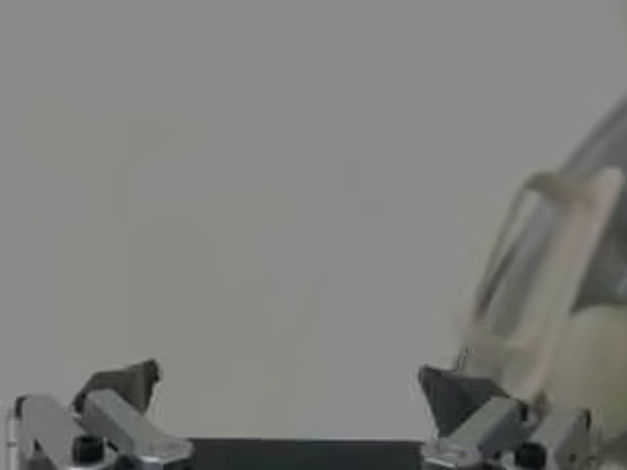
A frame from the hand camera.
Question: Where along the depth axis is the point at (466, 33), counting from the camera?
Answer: 25.4 inches.

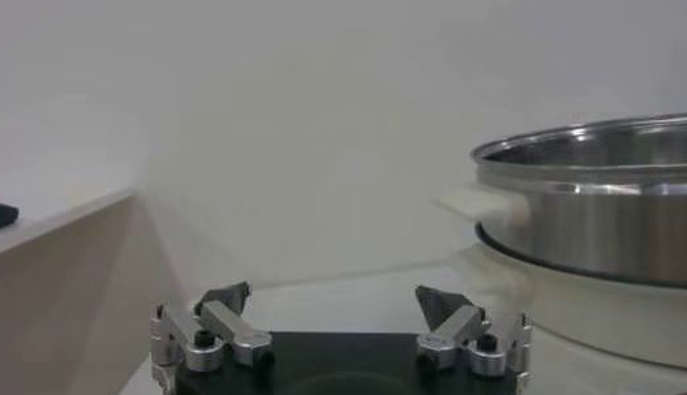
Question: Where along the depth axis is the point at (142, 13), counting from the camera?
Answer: 24.9 inches.

